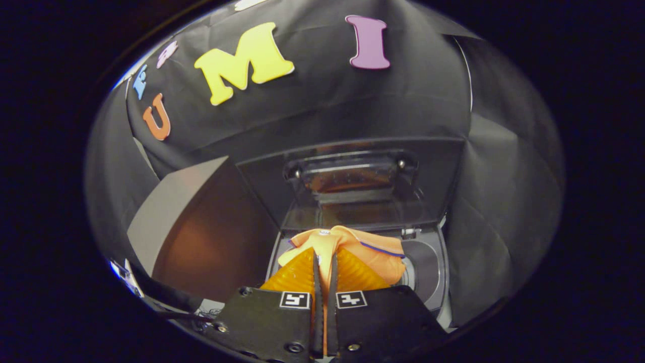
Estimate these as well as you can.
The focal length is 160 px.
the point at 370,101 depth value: 19.0 in
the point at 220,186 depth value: 11.3 in
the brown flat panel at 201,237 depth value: 8.0 in
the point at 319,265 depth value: 4.5 in
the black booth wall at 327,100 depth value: 19.1 in
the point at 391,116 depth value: 20.3 in
